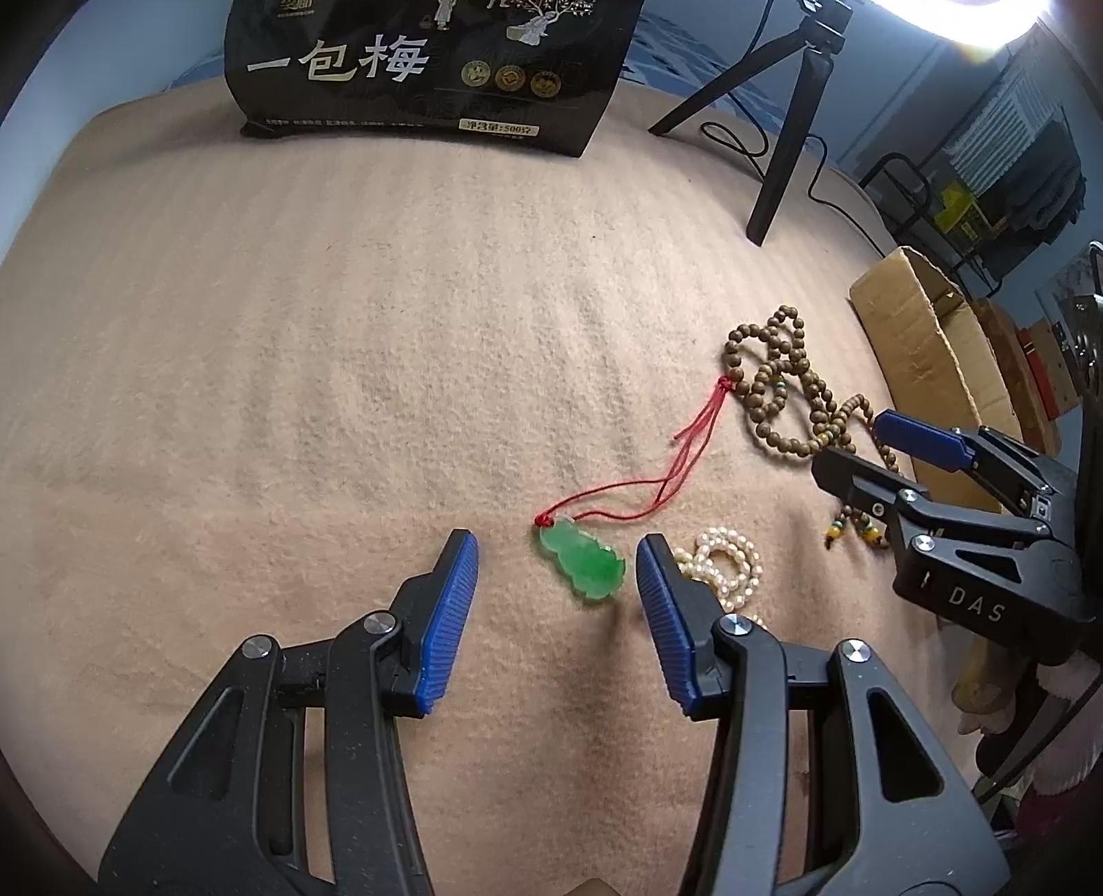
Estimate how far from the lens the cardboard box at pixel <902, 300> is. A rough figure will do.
It's 0.20 m away.
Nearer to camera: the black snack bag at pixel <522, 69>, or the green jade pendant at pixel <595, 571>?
The green jade pendant is the nearer one.
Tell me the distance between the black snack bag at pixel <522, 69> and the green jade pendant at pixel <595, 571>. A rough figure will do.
Looks like 0.24 m.
